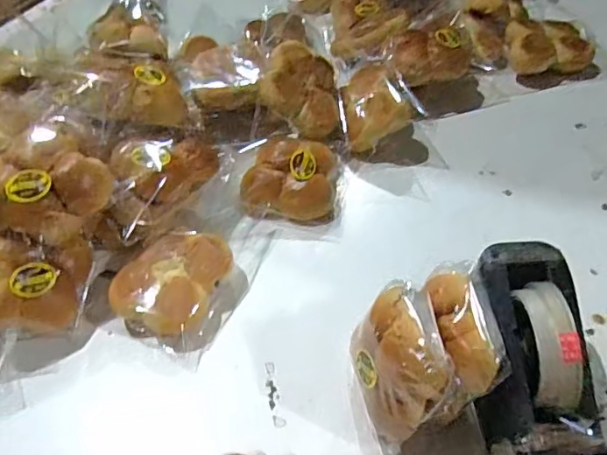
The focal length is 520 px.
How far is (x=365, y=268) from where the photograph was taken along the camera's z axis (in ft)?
1.862

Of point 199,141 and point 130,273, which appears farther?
point 199,141

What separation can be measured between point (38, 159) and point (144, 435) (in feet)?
0.900

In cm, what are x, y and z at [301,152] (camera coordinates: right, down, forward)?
(-0.2, -8.7, 61.1)

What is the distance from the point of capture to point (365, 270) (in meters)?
0.565

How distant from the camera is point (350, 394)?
479 millimetres

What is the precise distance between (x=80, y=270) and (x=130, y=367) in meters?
0.112

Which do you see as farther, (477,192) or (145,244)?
(477,192)

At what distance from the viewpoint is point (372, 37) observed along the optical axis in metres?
0.753

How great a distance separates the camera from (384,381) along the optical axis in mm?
404

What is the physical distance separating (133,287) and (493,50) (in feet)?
1.990

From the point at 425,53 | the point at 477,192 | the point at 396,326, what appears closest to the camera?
the point at 396,326

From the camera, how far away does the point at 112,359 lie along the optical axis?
0.508 m

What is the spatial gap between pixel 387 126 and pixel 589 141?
0.265m

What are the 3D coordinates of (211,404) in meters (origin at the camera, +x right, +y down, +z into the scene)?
(-0.084, 0.161, 0.474)

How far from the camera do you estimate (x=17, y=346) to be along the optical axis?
0.506 meters

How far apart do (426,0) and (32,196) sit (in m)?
0.701

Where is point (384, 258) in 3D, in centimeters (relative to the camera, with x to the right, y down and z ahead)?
(8.9, 3.4, 57.3)

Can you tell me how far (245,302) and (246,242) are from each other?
0.251ft

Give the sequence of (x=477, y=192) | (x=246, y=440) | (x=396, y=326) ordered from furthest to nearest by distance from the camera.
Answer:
1. (x=477, y=192)
2. (x=246, y=440)
3. (x=396, y=326)

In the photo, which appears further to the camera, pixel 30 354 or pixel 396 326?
pixel 30 354

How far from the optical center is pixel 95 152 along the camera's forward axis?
21.86 inches

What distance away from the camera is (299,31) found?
0.850 meters
